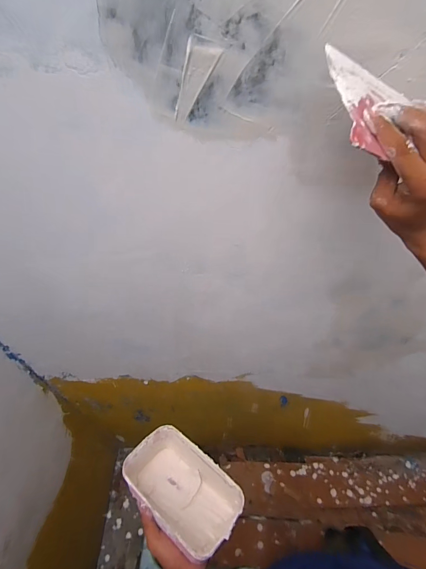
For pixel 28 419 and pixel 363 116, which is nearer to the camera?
pixel 363 116

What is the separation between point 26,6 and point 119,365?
783 millimetres

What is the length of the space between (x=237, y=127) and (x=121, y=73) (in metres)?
0.14

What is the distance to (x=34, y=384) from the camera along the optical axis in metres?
0.93

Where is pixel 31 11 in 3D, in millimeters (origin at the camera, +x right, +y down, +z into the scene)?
(-178, -268, 326)

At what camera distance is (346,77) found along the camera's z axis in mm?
292

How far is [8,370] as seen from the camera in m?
0.84

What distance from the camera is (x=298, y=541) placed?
1.22 meters

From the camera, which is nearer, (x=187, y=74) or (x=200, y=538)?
(x=187, y=74)

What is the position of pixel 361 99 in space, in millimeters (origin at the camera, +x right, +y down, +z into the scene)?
(137, -170, 297)

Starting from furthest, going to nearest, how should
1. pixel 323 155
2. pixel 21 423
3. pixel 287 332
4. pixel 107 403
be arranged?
pixel 107 403
pixel 21 423
pixel 287 332
pixel 323 155

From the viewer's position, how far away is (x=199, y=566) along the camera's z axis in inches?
18.63

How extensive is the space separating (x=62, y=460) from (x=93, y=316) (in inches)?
24.17

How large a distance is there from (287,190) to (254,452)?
4.294 ft

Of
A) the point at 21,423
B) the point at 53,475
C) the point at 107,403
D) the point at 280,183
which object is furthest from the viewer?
the point at 107,403

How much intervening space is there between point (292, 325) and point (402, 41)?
0.54 m

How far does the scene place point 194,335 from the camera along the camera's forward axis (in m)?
0.80

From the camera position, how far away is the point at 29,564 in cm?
86.3

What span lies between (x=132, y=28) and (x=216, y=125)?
0.12m

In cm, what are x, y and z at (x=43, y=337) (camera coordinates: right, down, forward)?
(-43.1, 13.5, 82.4)

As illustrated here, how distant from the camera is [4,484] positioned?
31.81 inches

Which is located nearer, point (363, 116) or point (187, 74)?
point (363, 116)

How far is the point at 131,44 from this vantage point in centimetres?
34.1
